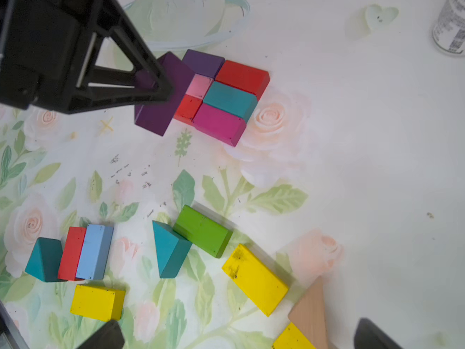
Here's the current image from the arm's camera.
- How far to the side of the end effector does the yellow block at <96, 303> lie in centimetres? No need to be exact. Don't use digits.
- Left: sixteen centimetres.
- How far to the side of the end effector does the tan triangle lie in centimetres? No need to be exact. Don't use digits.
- Right: five centimetres.
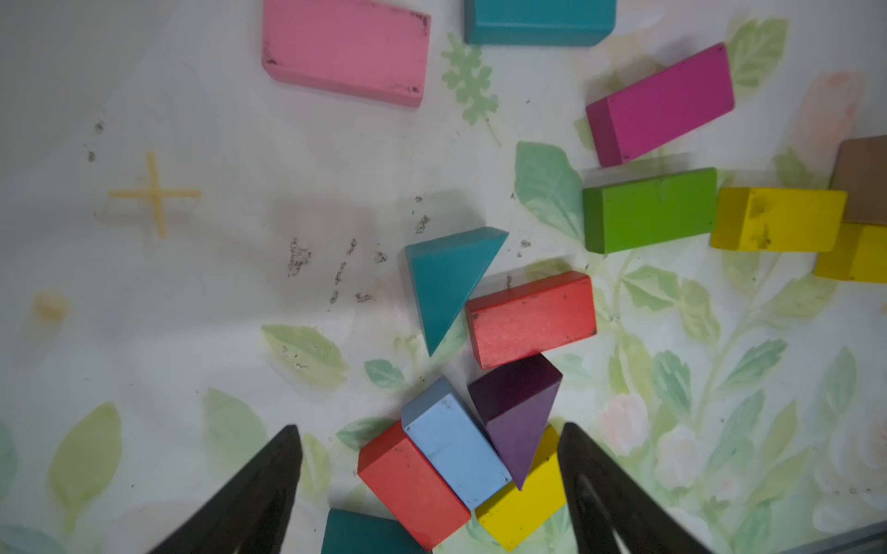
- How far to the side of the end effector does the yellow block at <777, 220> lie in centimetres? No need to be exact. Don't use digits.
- Right: seventeen centimetres.
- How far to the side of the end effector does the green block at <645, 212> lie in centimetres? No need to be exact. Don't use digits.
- Right: ten centimetres.
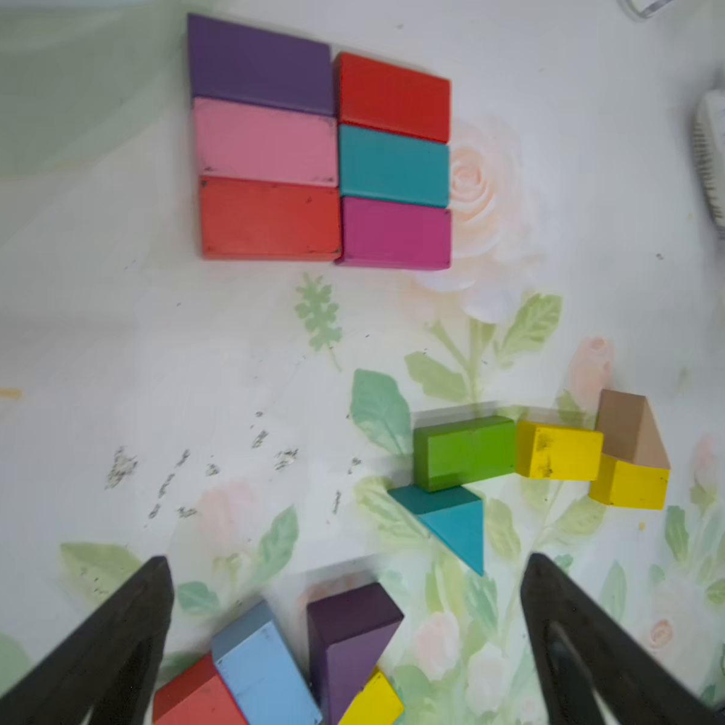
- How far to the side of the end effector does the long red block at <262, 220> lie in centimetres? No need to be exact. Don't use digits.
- Left: four centimetres.
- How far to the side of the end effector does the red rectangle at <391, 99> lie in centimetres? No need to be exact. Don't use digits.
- Right: two centimetres.
